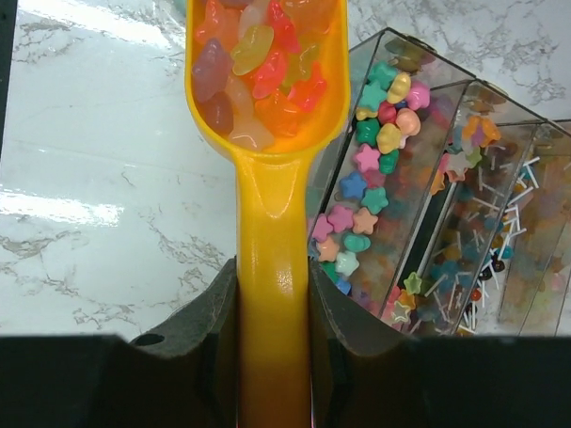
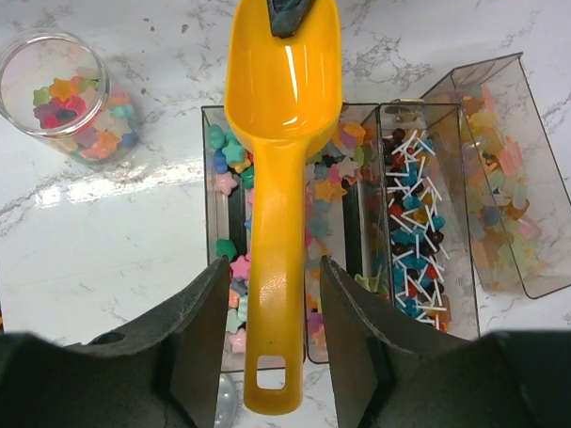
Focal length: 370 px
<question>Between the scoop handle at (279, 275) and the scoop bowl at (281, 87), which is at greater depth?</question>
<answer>scoop bowl</answer>
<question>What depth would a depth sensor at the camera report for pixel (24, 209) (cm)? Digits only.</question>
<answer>35.4</answer>
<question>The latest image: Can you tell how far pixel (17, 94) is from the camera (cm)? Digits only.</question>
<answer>28.1</answer>
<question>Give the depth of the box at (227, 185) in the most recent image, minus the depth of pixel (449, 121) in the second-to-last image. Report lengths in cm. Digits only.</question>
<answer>6.7</answer>
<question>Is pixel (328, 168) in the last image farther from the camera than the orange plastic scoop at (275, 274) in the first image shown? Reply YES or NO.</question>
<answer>YES.</answer>
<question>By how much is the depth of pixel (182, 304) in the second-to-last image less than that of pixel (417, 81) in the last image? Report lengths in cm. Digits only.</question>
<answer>12.4</answer>
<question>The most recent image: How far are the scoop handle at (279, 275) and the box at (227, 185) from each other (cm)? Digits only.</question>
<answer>23.0</answer>
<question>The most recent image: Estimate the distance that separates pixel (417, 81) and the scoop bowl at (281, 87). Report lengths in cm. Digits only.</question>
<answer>26.9</answer>
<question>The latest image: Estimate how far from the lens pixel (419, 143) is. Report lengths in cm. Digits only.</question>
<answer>38.8</answer>
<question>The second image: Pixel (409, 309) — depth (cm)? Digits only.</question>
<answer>36.0</answer>
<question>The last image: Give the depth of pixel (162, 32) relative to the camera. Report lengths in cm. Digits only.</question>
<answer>39.1</answer>
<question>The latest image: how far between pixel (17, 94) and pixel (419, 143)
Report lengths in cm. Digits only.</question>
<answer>36.5</answer>
